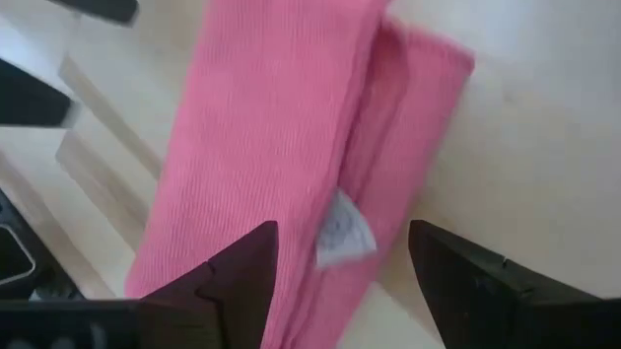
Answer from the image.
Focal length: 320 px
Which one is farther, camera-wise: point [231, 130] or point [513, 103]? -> I think point [231, 130].
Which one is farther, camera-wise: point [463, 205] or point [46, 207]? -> I think point [46, 207].
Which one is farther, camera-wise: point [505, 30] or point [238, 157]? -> I think point [238, 157].
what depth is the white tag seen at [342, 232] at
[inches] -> The depth is 4.5 inches.
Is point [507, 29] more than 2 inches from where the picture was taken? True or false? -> True
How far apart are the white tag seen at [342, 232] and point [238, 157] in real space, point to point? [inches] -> Around 2.2 inches.
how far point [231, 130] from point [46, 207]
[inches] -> It comes to 6.2 inches.
